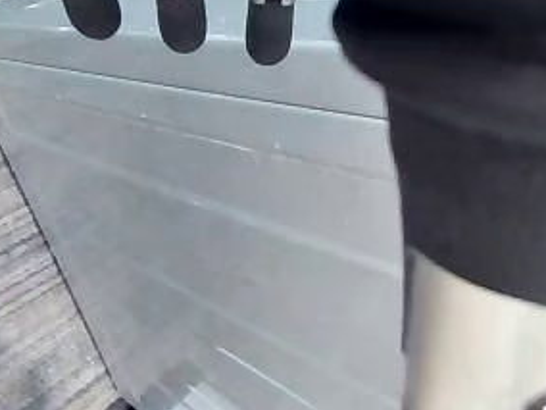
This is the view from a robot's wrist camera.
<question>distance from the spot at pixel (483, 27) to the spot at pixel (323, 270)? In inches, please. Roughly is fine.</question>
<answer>11 in</answer>
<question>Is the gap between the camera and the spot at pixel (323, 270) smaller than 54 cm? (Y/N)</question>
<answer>Y</answer>
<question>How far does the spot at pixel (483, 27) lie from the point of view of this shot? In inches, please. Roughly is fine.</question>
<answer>2 in</answer>
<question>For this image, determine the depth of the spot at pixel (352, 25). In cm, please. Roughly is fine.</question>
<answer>6 cm</answer>
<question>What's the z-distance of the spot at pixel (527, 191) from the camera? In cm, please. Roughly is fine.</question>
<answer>6 cm</answer>
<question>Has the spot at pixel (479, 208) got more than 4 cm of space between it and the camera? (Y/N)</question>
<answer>Y</answer>
